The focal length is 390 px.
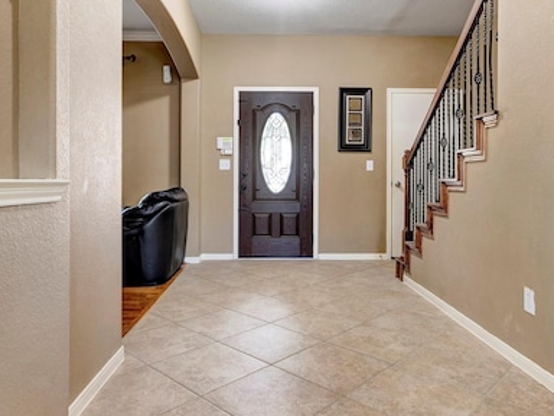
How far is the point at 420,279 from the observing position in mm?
3456

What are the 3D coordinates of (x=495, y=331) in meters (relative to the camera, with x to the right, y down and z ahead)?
(1.26, 0.70, 2.39)

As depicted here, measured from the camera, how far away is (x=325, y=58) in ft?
15.2

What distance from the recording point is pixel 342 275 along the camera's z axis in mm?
4129

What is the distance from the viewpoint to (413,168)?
156 inches

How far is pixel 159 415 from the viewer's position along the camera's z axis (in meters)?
1.74

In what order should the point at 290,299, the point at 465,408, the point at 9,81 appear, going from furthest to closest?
the point at 290,299 → the point at 465,408 → the point at 9,81

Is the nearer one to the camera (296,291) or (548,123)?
(548,123)

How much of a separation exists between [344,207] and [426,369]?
275 cm

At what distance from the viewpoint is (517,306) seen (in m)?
2.19

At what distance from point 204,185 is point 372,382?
3.20 metres

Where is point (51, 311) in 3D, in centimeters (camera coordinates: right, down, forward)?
(-76, 34, 133)

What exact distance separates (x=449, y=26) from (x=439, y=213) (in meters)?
2.63

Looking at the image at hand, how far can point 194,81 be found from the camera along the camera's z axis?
4528 millimetres

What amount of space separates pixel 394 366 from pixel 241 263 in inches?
103

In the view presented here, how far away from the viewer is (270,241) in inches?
190

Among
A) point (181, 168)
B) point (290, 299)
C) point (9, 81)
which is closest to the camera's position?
point (9, 81)

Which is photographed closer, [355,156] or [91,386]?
[91,386]

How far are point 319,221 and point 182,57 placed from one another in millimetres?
2442

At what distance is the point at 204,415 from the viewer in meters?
1.74

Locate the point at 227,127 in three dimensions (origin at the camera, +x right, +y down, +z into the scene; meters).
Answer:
(-0.61, -0.98, 4.64)

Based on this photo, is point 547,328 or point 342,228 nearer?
point 547,328

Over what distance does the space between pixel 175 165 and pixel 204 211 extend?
0.76 meters
